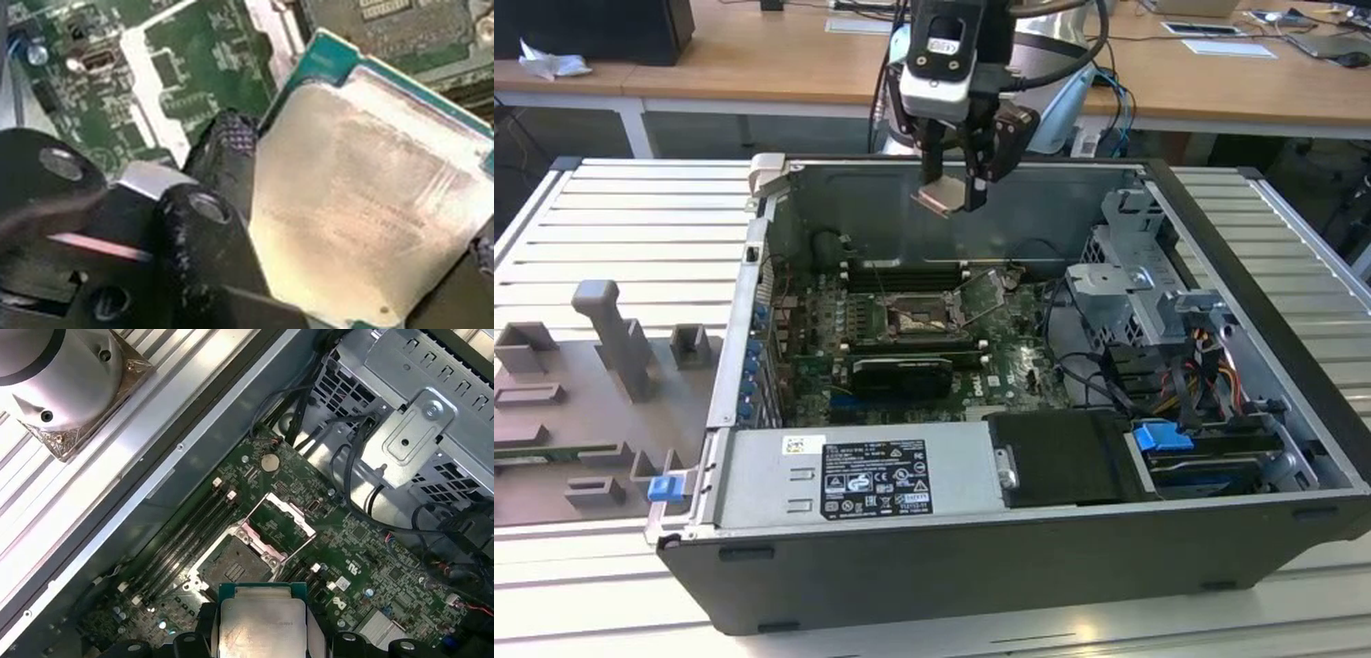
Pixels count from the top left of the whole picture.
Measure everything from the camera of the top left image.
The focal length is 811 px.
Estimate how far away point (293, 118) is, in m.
0.133
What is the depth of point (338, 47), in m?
0.134
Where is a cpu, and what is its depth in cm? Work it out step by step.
Pixel: (375, 214)
Opposite edges: (259, 137), (461, 256)
Size in pixels = √((461 - 259)² + (256 - 137)²) = 234 px
Real size ≈ 4.3 cm
Distance = focal length · real size / size in pixels = 811 · 4.3 / 234 = 14.9 cm
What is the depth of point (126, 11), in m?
0.306
